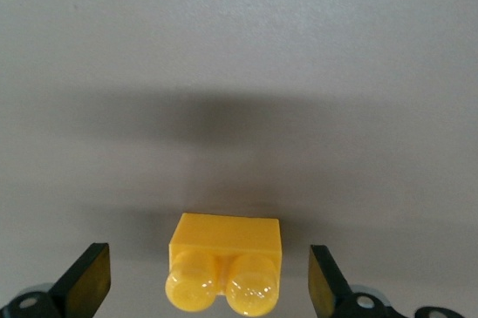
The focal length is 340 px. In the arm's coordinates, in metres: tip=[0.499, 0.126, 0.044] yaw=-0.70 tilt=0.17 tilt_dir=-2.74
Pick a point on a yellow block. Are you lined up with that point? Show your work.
Yellow block: pixel (222, 255)
Where the gripper would land: (222, 200)
Gap right in the picture ≈ 0.004 m
Gap up in the picture ≈ -0.017 m
Picture right, in the arm's axes = (cos(yaw), sin(yaw)) = (cos(-0.70), sin(-0.70)) = (0.765, -0.644)
Picture up, in the arm's axes = (-sin(yaw), cos(yaw)) = (0.644, 0.765)
Move = gap right * picture right + gap up * picture up = 0.004 * (0.765, -0.644) + (-0.017) * (0.644, 0.765) = (-0.008, -0.016) m
Goal = tip + move = (0.499, 0.126) + (-0.008, -0.016) = (0.491, 0.110) m
Distance to move = sqrt((-0.008)^2 + (-0.016)^2) = 0.018 m
Lined up (within 0.02 m)? 0.018 < 0.02, so yes
